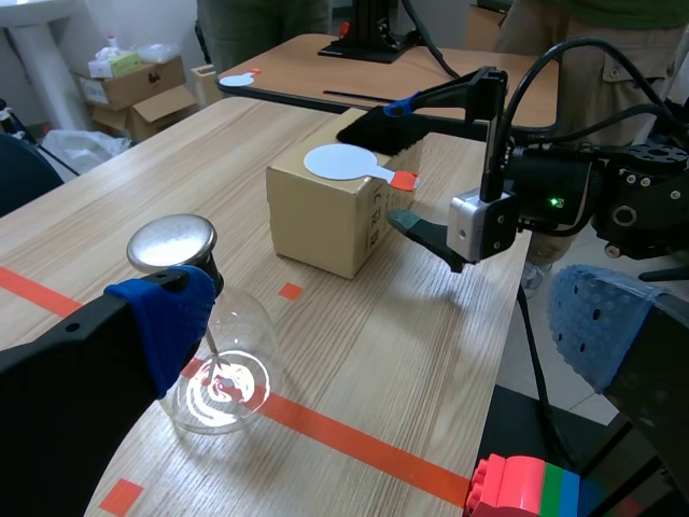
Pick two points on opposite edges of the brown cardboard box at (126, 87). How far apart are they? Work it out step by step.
Actual span ≈ 49.8 cm
Endpoints: (81, 94), (185, 78)
Span in pixels = √((185 - 81)² + (94 - 78)²) = 105 px
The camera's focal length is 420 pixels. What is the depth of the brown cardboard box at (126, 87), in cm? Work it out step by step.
Distance from the camera = focal length × actual span / span in pixels = 420 × 49.8 / 105 = 199.2 cm
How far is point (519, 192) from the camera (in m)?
0.328
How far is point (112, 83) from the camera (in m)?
1.908
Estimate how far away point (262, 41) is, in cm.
119.4
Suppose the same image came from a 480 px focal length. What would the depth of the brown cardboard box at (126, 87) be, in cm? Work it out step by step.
Distance from the camera = focal length × actual span / span in pixels = 480 × 49.8 / 105 = 227.7 cm
